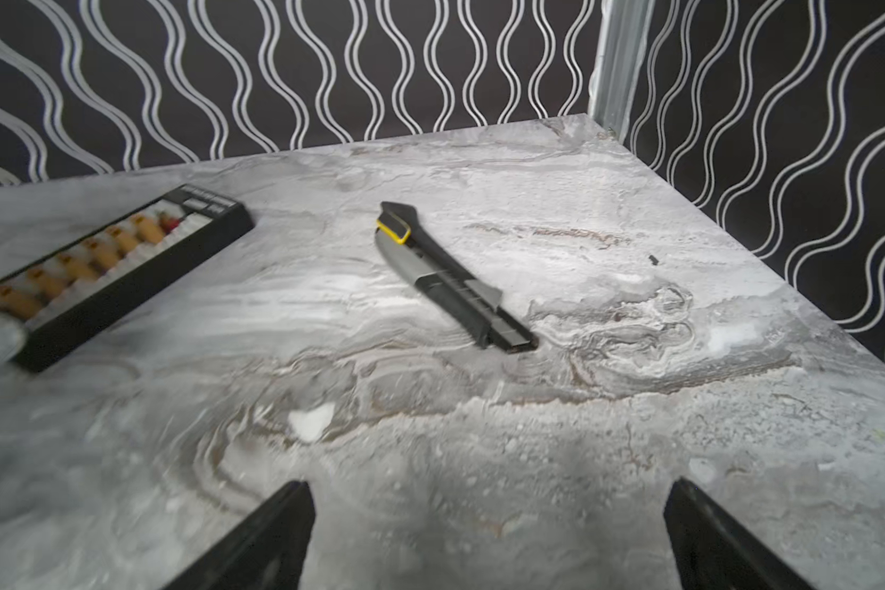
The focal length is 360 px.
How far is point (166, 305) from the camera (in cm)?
22.3
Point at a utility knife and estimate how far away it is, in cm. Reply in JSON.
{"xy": [452, 275], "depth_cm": 21.6}
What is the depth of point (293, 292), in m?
0.230
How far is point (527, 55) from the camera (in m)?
0.417
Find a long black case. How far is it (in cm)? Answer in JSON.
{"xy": [111, 264], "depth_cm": 22.1}
